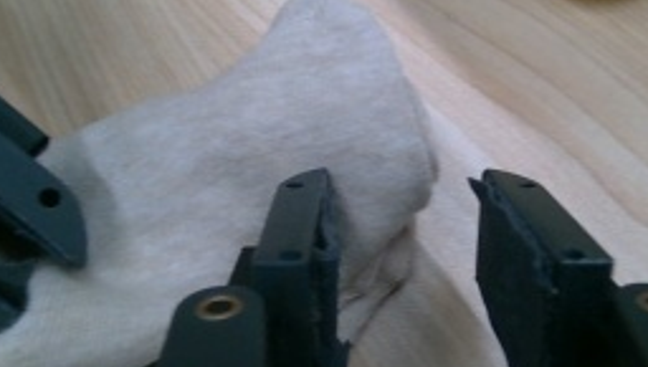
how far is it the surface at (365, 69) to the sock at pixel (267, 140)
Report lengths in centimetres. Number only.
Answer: 2.1
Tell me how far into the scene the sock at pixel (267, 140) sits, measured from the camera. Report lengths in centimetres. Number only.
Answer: 9.6
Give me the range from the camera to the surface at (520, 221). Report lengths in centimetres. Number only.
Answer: 7.7
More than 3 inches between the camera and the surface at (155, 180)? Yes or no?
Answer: Yes.
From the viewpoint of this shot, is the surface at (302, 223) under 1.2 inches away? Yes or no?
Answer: No.
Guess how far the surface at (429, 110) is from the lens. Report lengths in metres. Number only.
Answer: 0.139
